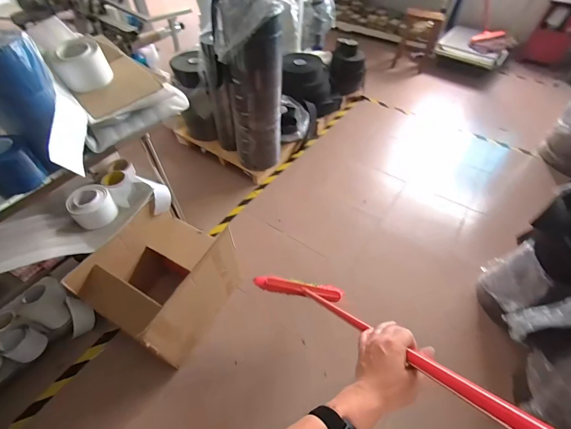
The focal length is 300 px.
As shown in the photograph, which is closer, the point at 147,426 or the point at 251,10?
the point at 251,10

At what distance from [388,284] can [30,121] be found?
177.5 centimetres

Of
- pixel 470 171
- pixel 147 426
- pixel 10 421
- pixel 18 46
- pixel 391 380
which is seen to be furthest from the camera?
pixel 470 171

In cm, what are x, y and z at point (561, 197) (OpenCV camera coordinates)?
(89.1, -5.6, 95.4)

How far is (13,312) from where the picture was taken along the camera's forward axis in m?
1.11

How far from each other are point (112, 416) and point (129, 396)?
9.7 centimetres

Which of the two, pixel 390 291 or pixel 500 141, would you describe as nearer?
pixel 390 291

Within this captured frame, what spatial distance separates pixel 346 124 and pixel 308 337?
1.75 meters

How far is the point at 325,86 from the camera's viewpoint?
2100 millimetres

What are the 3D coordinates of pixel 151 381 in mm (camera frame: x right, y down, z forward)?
(-697, 866, 1535)

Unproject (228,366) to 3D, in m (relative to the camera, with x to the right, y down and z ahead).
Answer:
(-0.248, 0.661, 1.287)

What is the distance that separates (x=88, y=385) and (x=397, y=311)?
63.03 inches

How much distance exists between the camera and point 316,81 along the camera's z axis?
6.708ft

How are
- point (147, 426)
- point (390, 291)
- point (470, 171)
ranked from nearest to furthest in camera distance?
point (147, 426) < point (390, 291) < point (470, 171)

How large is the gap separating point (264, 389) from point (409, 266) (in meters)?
1.08

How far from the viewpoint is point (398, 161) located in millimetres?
2409

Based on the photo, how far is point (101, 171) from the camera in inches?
48.82

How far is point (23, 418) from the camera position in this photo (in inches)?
43.76

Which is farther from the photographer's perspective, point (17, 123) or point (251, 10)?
point (251, 10)

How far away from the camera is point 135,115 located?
902 mm

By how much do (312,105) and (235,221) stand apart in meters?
0.97

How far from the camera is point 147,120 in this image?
3.059 feet

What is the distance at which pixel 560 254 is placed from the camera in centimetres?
92.4
